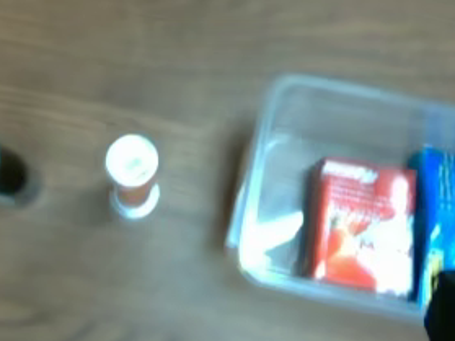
1.5 inches of clearance, enough for the red box near (364, 193)?
A. No
B. Yes
A
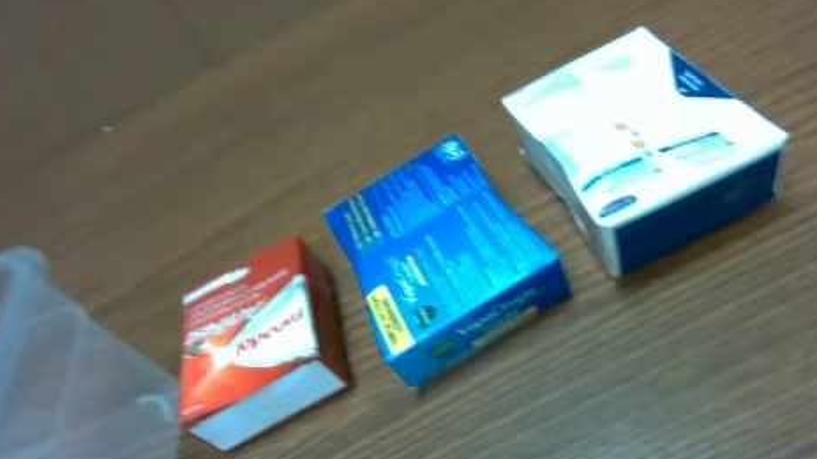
4 inches of clearance, enough for the blue box near (459, 270)?
A. Yes
B. No
A
